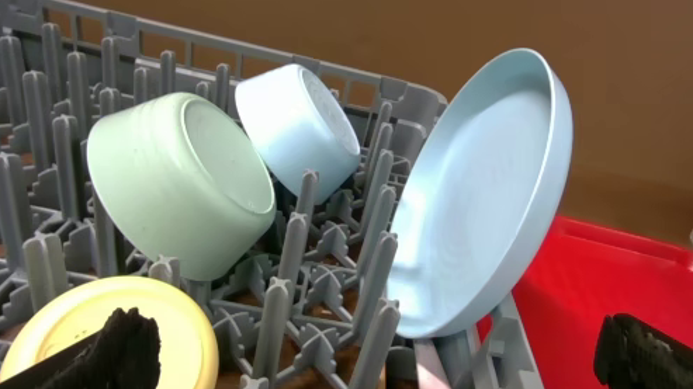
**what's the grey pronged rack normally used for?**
It holds dishes upright so they can drain and dry.

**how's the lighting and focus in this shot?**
Well lit and mostly sharp

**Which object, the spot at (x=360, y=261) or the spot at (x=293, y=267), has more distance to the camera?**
spot at (x=360, y=261)

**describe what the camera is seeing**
Pastel green, blue and yellow dishes sit in a grey pronged rack, with a red surface to the right and dark gripper tips at the lower edges.

